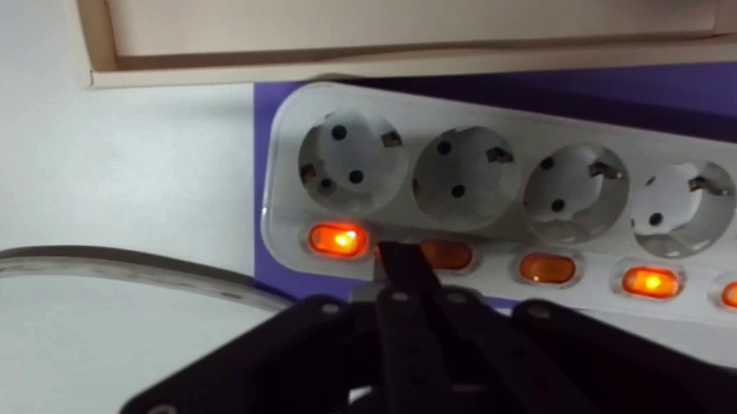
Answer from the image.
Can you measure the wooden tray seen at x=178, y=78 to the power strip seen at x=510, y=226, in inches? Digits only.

5.5

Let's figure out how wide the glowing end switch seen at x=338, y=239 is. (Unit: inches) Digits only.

0.6

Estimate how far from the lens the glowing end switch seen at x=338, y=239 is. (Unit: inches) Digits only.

7.6

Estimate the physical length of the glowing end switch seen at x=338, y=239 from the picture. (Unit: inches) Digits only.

0.9

